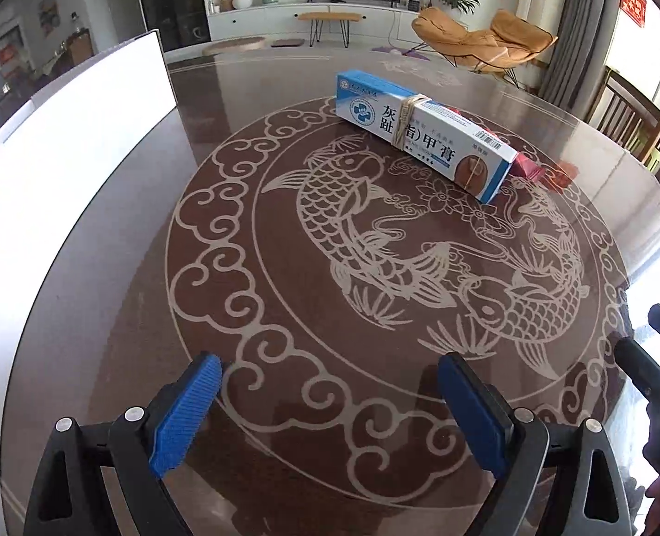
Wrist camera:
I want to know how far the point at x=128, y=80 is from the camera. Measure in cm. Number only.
17.8
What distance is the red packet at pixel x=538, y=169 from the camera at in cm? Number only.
16.5
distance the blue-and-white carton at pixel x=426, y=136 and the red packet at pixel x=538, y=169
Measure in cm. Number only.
9.3
